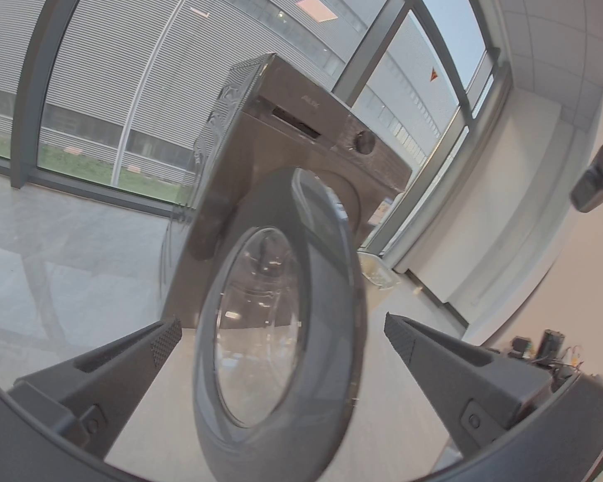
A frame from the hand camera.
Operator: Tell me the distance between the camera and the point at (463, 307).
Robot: 2373 millimetres.
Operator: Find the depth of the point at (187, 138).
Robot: 912 millimetres.
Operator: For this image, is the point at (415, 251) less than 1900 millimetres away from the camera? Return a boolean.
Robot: False
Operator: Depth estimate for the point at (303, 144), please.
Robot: 421 millimetres.
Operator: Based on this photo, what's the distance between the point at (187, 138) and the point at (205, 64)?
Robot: 381 millimetres.
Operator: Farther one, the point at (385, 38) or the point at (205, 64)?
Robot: The point at (385, 38).
